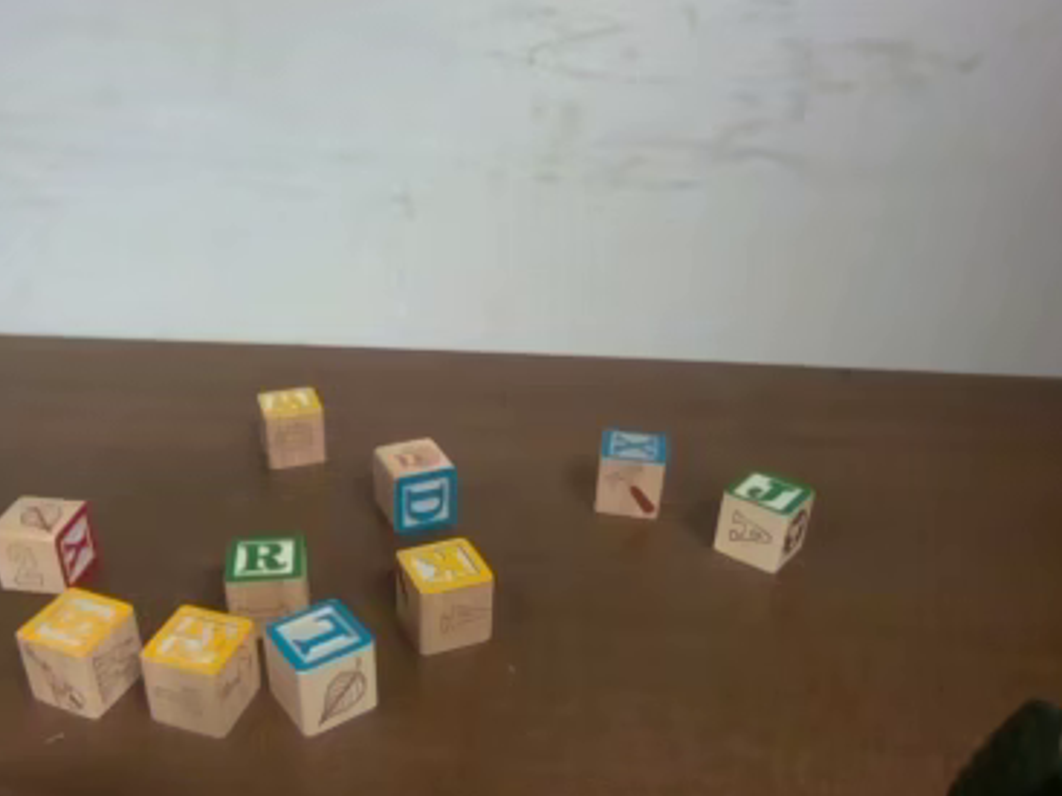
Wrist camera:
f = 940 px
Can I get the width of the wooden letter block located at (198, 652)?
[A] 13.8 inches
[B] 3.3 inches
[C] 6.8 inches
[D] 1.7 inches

[D] 1.7 inches

